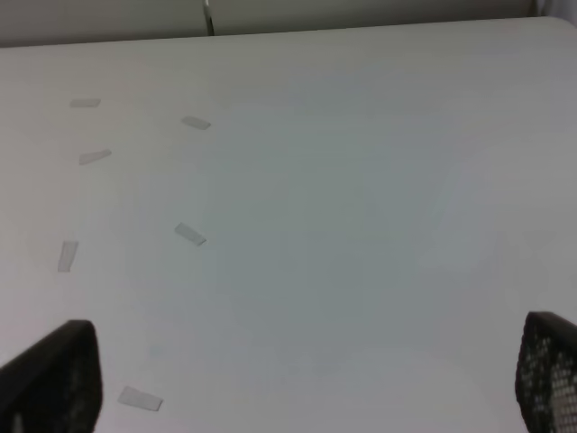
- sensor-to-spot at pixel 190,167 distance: 0.533 m
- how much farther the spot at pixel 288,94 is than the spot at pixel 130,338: 0.182 m
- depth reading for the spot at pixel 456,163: 0.517 m
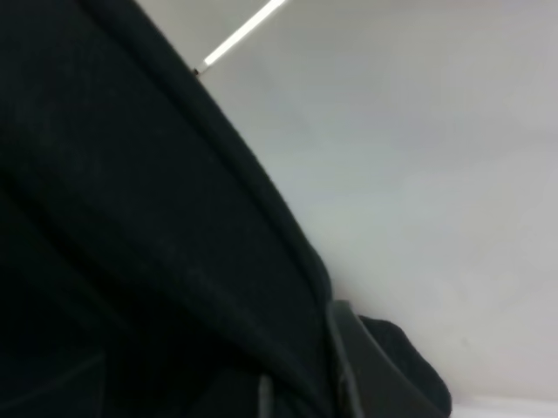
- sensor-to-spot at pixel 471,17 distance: 0.300 m
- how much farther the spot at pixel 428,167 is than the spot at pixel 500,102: 0.056 m
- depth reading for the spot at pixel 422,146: 0.372 m
